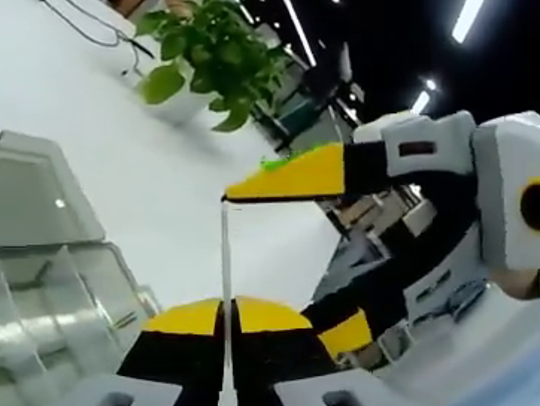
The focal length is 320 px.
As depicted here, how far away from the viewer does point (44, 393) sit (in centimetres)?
13.1

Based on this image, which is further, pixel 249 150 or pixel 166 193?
pixel 249 150

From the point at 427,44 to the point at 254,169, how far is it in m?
3.48

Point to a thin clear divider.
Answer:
(225,253)

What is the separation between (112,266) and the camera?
8.46 inches

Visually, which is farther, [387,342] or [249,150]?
[387,342]

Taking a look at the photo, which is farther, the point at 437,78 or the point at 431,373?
the point at 437,78

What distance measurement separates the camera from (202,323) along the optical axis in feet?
0.30

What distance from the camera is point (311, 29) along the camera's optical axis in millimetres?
4803

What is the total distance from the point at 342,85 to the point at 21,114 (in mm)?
2072

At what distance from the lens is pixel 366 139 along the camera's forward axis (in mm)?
132

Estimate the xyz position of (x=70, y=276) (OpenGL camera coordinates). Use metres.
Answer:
(-0.133, -0.056, -0.181)

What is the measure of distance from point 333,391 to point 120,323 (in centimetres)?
20.9

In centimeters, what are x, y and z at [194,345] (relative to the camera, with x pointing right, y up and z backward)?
(-2.0, -4.1, -8.0)

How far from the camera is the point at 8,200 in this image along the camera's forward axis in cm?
16.9

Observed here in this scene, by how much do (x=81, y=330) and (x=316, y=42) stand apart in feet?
18.55

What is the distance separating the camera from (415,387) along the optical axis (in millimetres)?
1670

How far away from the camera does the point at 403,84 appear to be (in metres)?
4.30
